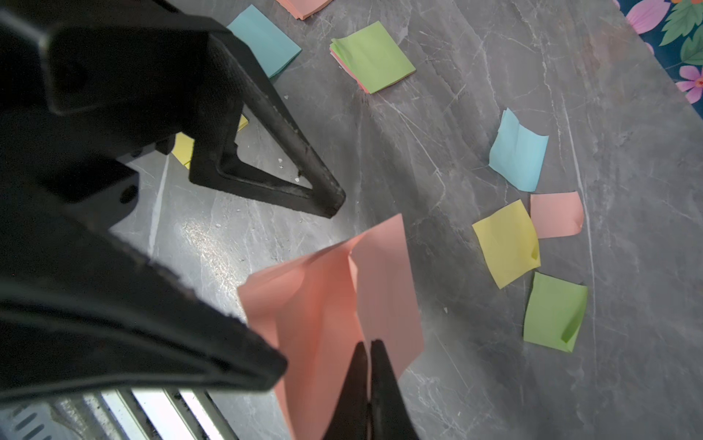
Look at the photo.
**Estimate the true distance between pixel (613, 350) and pixel (535, 343).
A) 19.6 centimetres
B) 10.6 centimetres
C) 36.5 centimetres
D) 67.9 centimetres**
B)

**Distance between pixel (515, 375) and pixel (408, 125) please
A) 29.1 centimetres
B) 45.9 centimetres**
A)

**How far off is pixel (627, 88) from whoever took this picture?
A) 18.1 centimetres
B) 34.8 centimetres**
B)

**Determine whether pixel (535, 343) is located at a distance greater than 40 centimetres from the camera.
A) Yes
B) No**
B)

**Depth of pixel (515, 375) from the viewer?
A) 27.5 centimetres
B) 56.2 centimetres**
A)

**From this vantage point, how far off is pixel (286, 63)?
A) 55.3 centimetres
B) 28.5 centimetres
C) 107.1 centimetres**
B)

**How far does pixel (554, 198) lie from the point of view of this shot?
A) 130.0 centimetres
B) 30.6 centimetres
C) 63.1 centimetres
D) 14.8 centimetres**
B)

